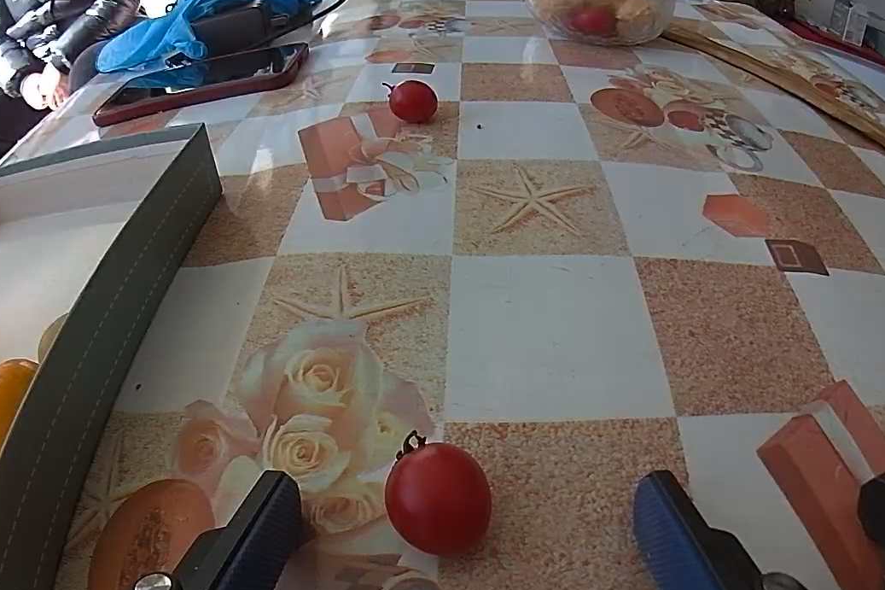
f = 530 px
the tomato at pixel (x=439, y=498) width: 2.4 cm
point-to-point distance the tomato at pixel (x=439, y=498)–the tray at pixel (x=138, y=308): 12.3 cm
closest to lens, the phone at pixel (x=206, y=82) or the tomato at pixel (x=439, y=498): the tomato
